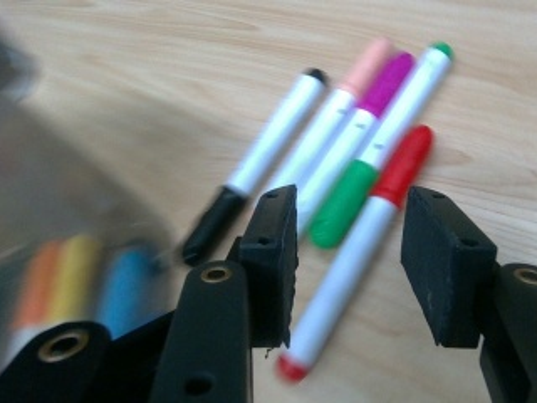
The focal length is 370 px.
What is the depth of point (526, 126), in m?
0.186
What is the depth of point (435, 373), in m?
0.152
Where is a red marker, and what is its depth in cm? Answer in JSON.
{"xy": [329, 303], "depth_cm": 16.0}
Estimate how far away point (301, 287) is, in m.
0.179
